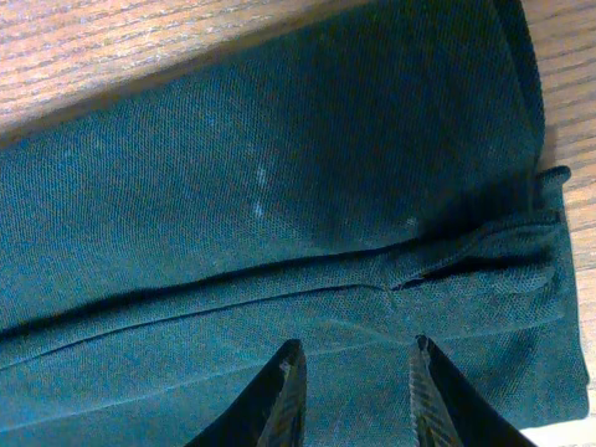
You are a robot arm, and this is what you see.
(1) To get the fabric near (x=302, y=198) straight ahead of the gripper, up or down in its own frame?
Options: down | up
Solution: up
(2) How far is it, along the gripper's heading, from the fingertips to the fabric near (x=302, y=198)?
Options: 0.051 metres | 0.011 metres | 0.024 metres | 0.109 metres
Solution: 0.051 metres
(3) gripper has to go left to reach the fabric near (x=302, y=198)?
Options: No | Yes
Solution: Yes
